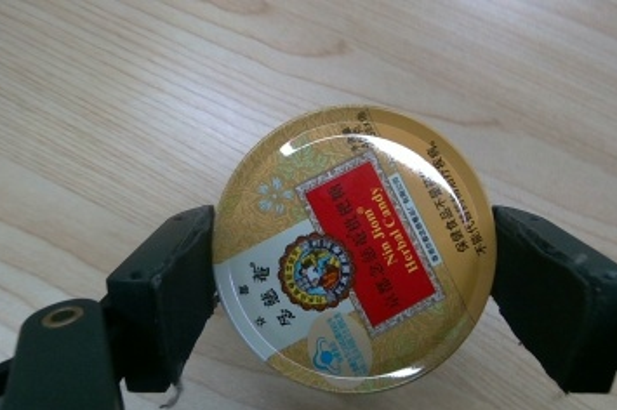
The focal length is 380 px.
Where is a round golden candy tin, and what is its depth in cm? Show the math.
Pixel: (355, 230)
Opposite edges: (354, 106), (354, 391)
Span in the image = 391 - 106 = 285 px
True span ≈ 6.3 cm
Distance = focal length · true span / span in the image = 380 · 6.3 / 285 = 8.4 cm
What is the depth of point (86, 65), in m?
0.134
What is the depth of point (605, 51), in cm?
14.7
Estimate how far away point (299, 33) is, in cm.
14.0
